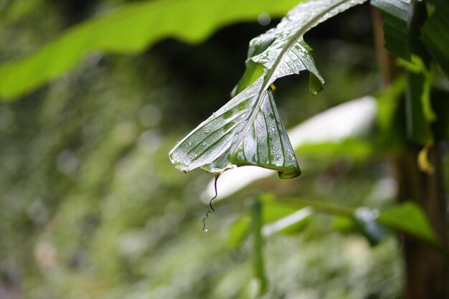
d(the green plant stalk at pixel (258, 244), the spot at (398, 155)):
0.51 metres
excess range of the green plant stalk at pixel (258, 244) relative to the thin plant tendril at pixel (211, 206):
0.64 metres
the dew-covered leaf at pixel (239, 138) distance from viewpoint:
1.07 metres
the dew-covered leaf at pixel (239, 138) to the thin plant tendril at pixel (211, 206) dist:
0.11 metres
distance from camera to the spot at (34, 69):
2.42 metres
